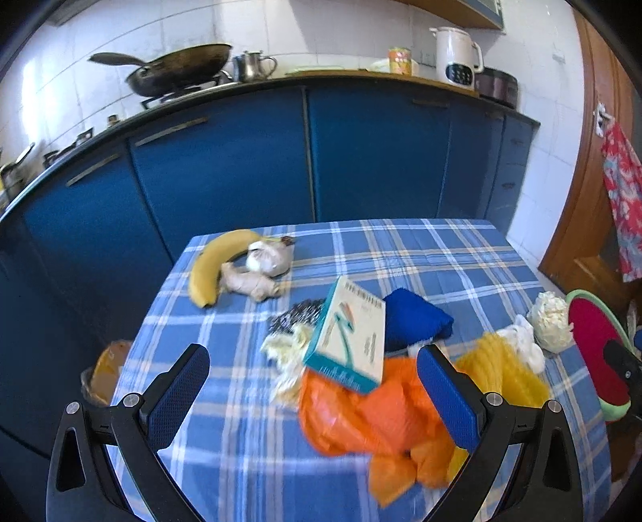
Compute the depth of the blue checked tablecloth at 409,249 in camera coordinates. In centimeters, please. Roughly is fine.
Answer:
32 cm
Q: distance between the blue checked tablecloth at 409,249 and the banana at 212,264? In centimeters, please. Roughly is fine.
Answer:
26 cm
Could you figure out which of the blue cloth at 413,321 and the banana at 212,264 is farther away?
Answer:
the banana
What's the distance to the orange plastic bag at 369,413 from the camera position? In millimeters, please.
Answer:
133 mm
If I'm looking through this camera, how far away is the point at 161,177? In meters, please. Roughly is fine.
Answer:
0.41 m
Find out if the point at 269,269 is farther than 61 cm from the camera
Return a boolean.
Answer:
false
